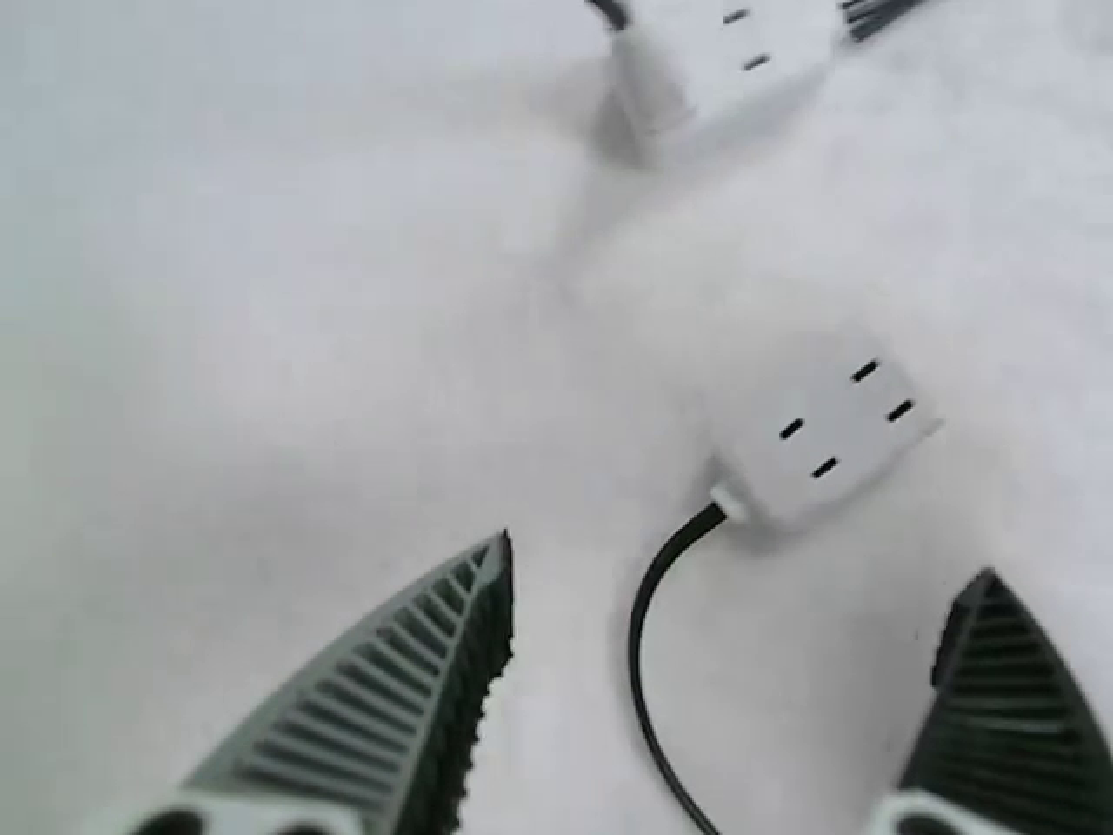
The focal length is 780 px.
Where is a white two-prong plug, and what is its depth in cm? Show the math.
Position in the image: (701, 65)
Opposite edges: (616, 80), (806, 80)
Span in pixels = 806 - 616 = 190 px
Physical span ≈ 4.9 cm
Depth = focal length · physical span / span in pixels = 780 · 4.9 / 190 = 20.1 cm
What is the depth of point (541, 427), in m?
0.215
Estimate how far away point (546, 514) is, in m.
0.215
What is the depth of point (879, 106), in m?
0.203
